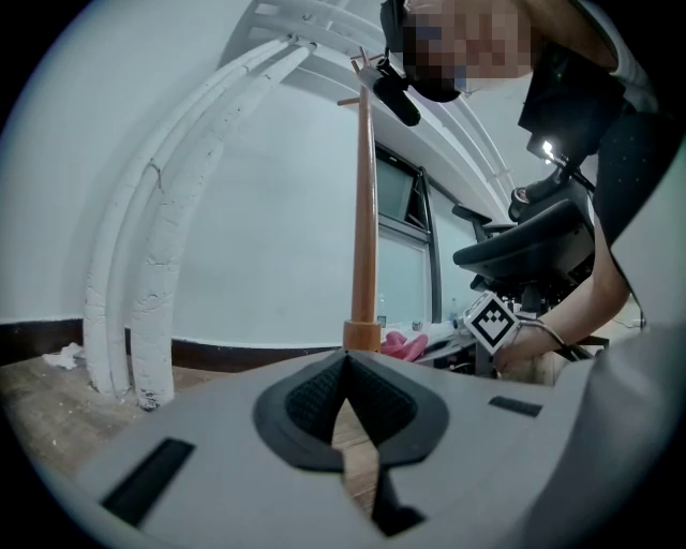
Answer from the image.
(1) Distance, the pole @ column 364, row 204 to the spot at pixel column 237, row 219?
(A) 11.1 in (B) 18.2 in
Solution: (B) 18.2 in
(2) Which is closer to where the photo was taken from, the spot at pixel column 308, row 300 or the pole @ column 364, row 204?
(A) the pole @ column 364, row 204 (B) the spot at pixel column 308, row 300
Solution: (A) the pole @ column 364, row 204
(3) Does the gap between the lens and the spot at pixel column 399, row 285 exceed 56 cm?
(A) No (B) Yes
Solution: (B) Yes
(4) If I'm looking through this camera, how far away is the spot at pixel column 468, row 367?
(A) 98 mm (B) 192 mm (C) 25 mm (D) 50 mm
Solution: (B) 192 mm
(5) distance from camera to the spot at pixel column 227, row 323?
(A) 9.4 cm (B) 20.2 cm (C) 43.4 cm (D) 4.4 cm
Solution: (C) 43.4 cm
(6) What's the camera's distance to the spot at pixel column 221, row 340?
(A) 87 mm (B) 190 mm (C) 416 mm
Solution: (C) 416 mm
